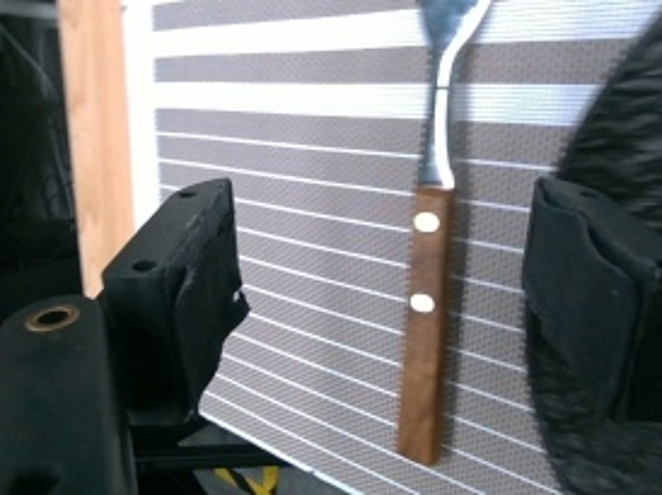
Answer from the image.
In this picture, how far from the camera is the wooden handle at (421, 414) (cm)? 18 cm.
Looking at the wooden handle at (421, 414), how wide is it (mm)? 13 mm.
